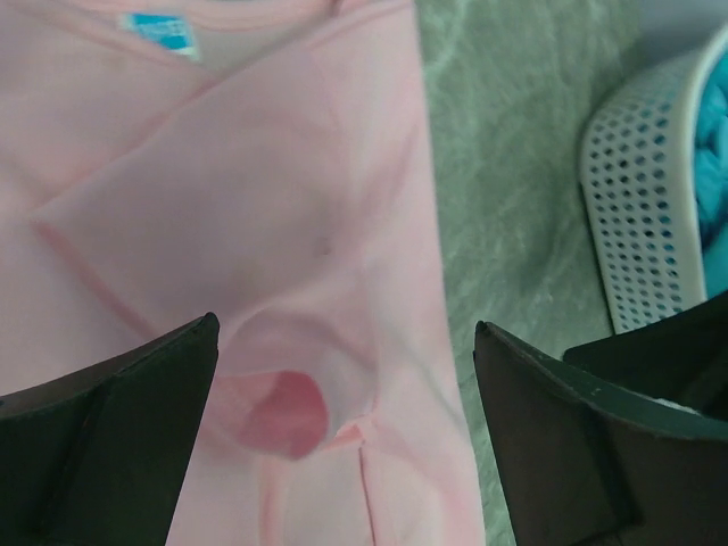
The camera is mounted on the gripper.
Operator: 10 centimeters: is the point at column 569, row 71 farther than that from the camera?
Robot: Yes.
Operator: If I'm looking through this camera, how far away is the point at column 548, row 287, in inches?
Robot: The point at column 548, row 287 is at a depth of 14.0 inches.
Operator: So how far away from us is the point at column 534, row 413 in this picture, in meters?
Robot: The point at column 534, row 413 sits 0.097 meters from the camera.
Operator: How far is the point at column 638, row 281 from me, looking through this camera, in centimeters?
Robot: The camera is separated from the point at column 638, row 281 by 37.0 centimeters.
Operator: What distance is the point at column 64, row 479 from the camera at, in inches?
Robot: The estimated depth of the point at column 64, row 479 from the camera is 2.9 inches.
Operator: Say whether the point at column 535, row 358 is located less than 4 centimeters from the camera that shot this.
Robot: No.
